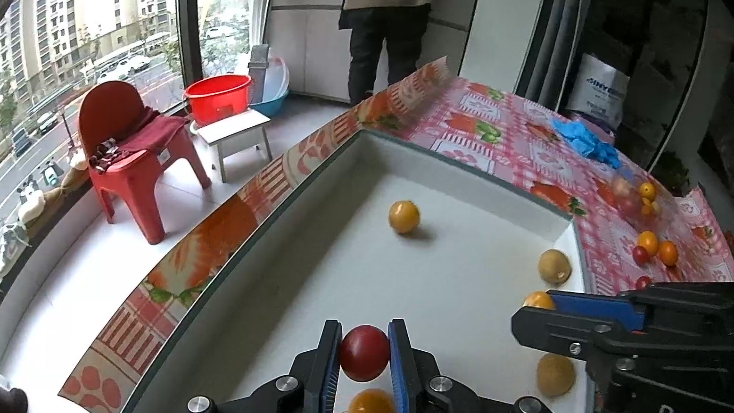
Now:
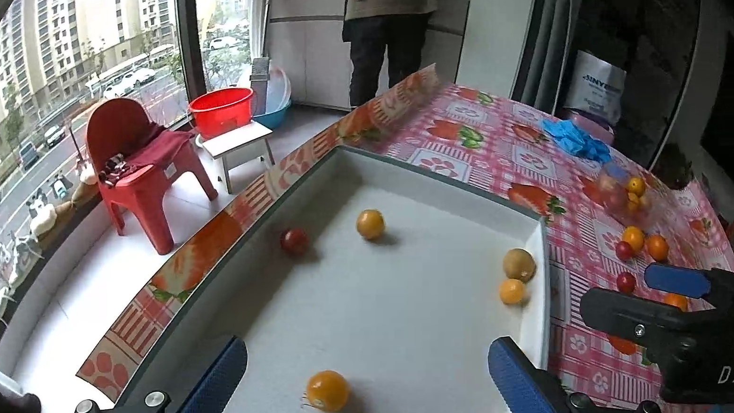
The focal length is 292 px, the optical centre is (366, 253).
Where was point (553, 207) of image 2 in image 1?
[573, 208]
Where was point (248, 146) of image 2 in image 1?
[245, 134]
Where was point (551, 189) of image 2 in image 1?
[570, 190]
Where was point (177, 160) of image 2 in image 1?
[171, 146]
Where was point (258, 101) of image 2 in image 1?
[255, 89]
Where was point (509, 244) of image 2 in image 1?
[541, 245]
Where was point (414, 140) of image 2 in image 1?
[433, 130]
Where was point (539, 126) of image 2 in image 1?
[550, 126]
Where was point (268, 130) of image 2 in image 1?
[265, 118]
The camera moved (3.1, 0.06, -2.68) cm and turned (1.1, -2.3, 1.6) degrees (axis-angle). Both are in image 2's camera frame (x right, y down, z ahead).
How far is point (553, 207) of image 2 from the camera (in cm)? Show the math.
Match in image 1: (573, 208)
Lens distortion: too large to triangulate
Estimated depth ≈ 30.3 cm
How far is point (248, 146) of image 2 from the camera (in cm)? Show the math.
Match in image 1: (245, 134)
Lens distortion: too large to triangulate
Estimated depth ≈ 114.6 cm
